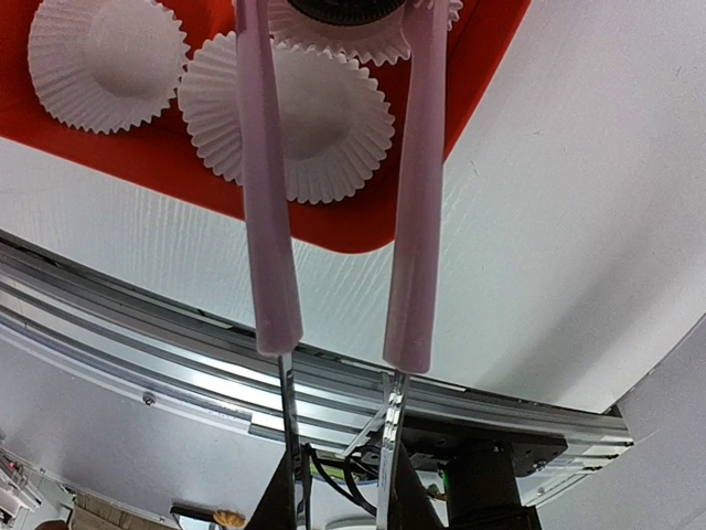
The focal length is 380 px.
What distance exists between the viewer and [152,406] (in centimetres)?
27.3

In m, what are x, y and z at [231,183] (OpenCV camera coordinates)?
(-0.044, -0.032, 0.139)

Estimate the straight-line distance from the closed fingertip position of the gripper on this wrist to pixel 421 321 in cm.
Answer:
5.5

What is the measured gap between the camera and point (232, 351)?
0.239 meters

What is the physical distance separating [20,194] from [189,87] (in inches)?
6.16

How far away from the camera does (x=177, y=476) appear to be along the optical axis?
364 mm

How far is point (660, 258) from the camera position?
19.6 cm

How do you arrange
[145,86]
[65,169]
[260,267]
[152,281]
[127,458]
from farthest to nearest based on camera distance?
[127,458], [152,281], [65,169], [145,86], [260,267]

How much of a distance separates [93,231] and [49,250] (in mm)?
48

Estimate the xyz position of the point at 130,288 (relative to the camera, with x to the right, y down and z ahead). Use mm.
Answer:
(-140, 15, 221)

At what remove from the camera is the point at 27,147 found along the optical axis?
0.160m

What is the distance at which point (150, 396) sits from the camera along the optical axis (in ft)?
0.857

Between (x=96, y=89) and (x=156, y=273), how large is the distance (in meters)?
0.113

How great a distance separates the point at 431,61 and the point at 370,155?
0.076 meters

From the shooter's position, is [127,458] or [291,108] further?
[127,458]

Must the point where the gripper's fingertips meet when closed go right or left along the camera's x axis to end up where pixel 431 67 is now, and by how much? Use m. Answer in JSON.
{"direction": "right", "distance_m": 0.018}

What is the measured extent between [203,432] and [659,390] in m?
0.439

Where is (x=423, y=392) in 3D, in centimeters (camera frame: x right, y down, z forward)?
(5.9, 9.5, 27.1)

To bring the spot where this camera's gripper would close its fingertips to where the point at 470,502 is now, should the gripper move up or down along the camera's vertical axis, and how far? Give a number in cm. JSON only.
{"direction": "down", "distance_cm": 13.1}

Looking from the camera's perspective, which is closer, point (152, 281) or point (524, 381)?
point (152, 281)

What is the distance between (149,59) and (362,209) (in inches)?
4.55

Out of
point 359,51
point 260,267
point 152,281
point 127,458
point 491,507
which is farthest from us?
point 127,458

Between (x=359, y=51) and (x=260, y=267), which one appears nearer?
(x=260, y=267)

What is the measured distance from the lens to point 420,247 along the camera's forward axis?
0.062 meters

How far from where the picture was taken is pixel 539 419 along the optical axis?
290 mm

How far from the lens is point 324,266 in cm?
20.5

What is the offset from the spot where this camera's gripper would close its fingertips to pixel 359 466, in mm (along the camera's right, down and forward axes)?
(14, 130, 218)
